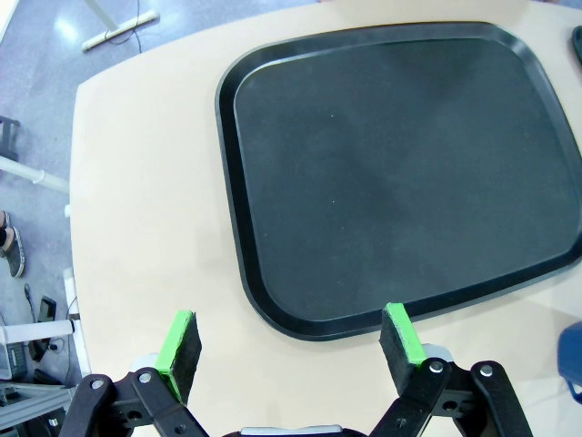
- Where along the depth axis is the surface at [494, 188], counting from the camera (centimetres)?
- 24.9 cm
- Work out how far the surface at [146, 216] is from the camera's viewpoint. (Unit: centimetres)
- 28.4 cm
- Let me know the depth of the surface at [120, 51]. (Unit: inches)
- 54.4 in
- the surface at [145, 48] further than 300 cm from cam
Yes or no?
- no
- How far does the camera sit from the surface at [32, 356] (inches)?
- 43.5 in
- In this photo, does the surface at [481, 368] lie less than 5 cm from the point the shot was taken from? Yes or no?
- no
